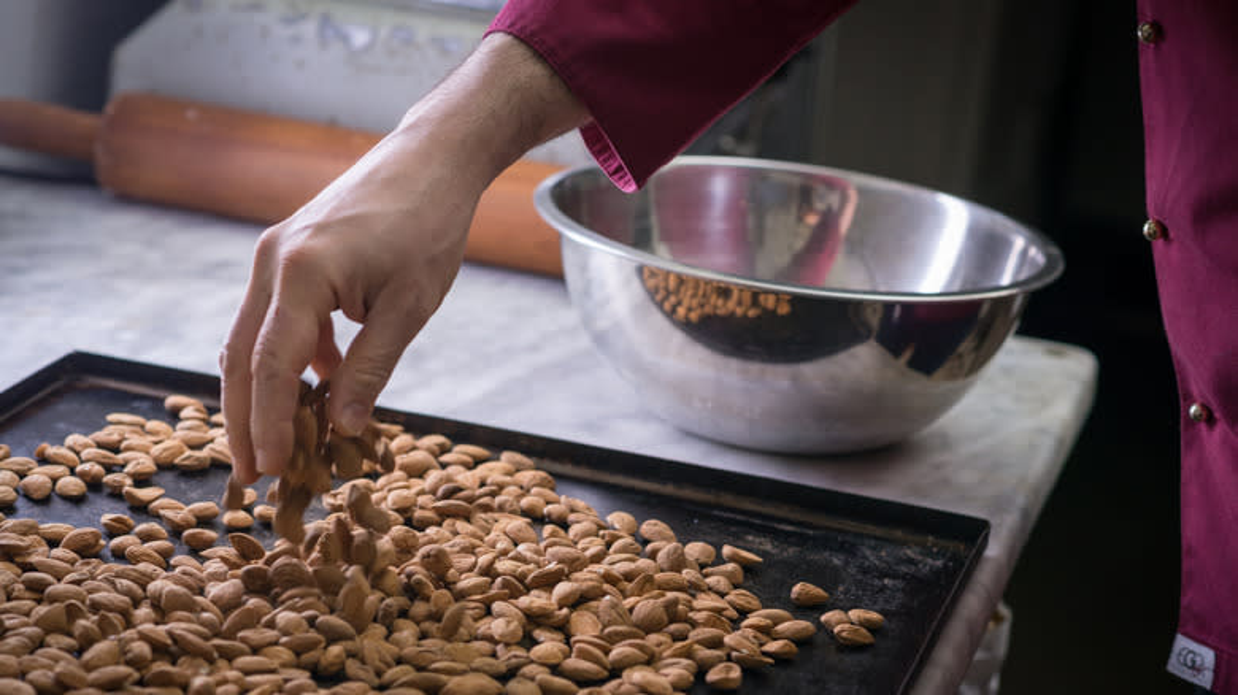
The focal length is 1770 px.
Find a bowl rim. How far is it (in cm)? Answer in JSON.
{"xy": [795, 289], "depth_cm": 99.1}
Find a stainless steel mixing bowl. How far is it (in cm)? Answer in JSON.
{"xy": [792, 295], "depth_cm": 99.9}
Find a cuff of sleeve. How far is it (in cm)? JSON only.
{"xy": [573, 84], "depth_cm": 90.6}
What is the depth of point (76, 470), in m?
0.97
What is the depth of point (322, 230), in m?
0.83
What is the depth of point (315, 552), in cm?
92.3
